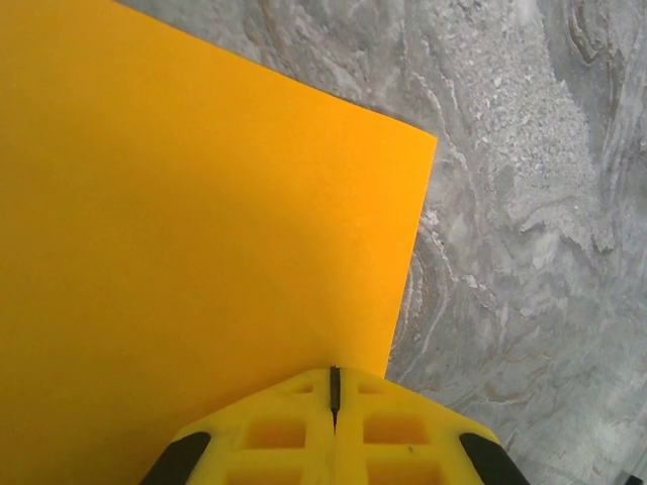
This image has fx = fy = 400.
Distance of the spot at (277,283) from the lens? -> ~3.1 in
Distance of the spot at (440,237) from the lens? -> ~4.5 in
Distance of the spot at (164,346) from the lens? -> ~2.6 in
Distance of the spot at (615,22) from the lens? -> ~6.6 in
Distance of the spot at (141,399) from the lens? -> ~2.6 in
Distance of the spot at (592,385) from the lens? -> ~9.8 in
